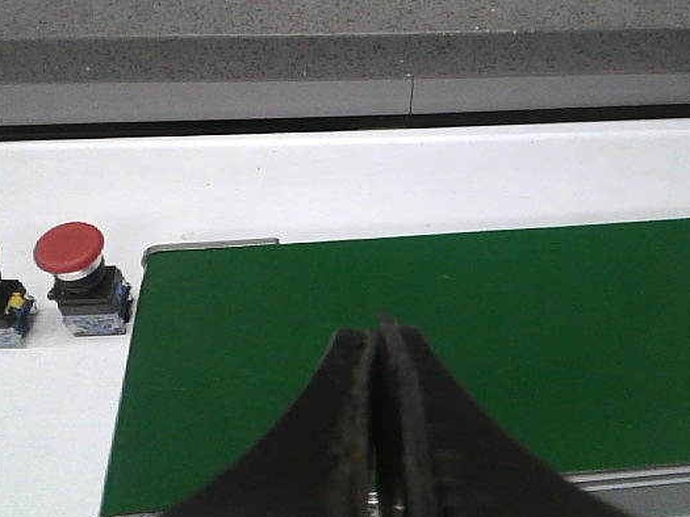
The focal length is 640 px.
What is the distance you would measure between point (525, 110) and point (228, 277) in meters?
0.328

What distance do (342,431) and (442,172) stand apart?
46.1 centimetres

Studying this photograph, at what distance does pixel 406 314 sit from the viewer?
35.6 cm

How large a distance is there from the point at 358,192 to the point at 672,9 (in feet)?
0.966

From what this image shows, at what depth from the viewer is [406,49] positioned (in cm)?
49.6

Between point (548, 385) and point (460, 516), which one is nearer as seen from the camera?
point (460, 516)

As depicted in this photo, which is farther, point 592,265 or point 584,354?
point 592,265

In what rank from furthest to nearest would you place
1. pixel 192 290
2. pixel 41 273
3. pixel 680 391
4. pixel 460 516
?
pixel 41 273, pixel 192 290, pixel 680 391, pixel 460 516

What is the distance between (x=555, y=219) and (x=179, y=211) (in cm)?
28.9

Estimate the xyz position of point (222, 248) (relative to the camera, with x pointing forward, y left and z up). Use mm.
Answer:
(385, 72, 6)

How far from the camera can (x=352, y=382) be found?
95 mm

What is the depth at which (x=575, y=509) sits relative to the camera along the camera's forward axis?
6.3 cm

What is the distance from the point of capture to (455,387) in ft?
0.310

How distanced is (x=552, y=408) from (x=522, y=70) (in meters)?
0.307

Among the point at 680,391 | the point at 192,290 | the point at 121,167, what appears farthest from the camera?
the point at 121,167

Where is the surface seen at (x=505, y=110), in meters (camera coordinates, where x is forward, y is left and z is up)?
(0.562, -0.143, 0.131)

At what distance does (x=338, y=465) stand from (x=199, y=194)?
0.459 metres

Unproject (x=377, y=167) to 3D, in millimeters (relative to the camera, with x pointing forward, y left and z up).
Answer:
(530, -27, 76)

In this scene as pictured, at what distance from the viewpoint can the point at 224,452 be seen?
0.307m

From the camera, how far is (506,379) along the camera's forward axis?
32.8cm

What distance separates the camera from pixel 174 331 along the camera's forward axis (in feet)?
1.150

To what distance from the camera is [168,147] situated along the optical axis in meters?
0.548

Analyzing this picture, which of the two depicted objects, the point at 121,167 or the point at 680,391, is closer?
the point at 680,391
